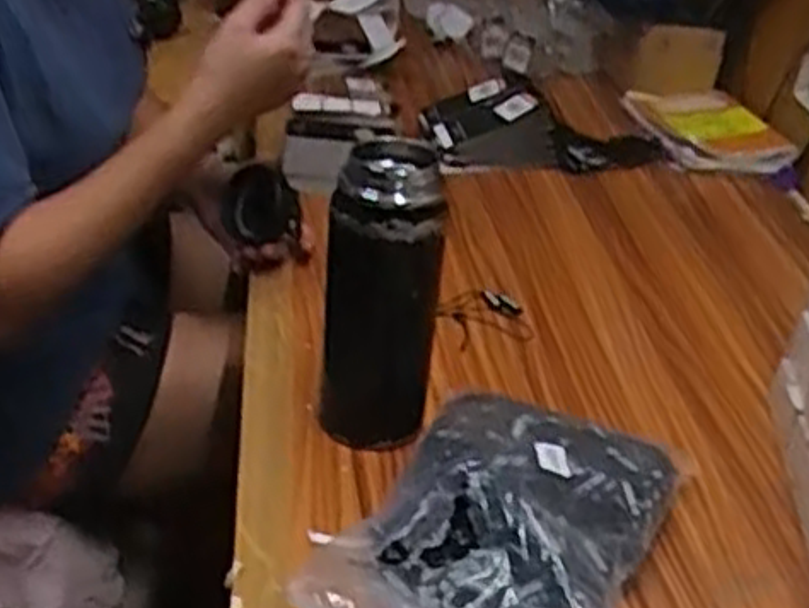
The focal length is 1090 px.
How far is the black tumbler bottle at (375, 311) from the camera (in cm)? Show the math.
Opposite edges: (391, 135), (377, 450)
Real span ≈ 21.1 cm
Span in pixels = √((391 − 377)² + (450 − 135)²) = 315 px
Depth = focal length × real span / span in pixels = 1090 × 21.1 / 315 = 73.0 cm
